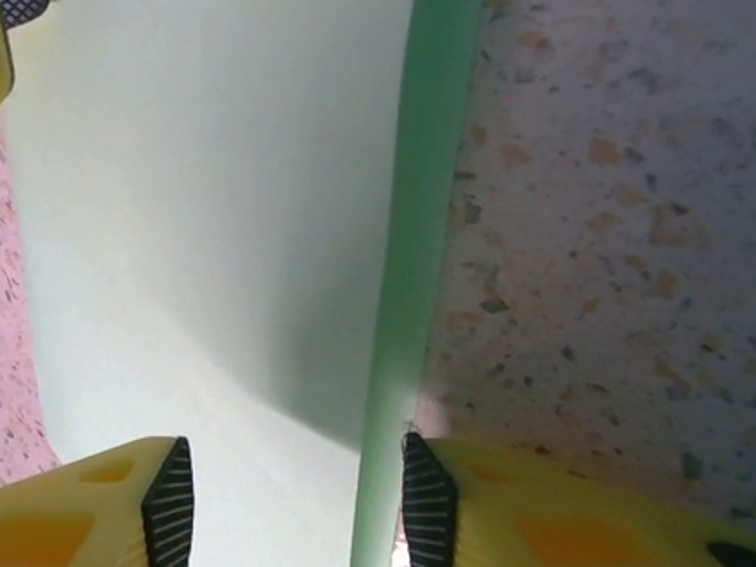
**Question:** How far forward until the jaws are level with the paper at x=233, y=79 (meters)?
**Answer:** 0.027 meters

**Question:** The paper at x=233, y=79 — how much sideways and how much up or down to line up?
A: left by 0.009 meters, down by 0.045 meters B: left by 0.009 meters, up by 0.045 meters
**Answer:** B

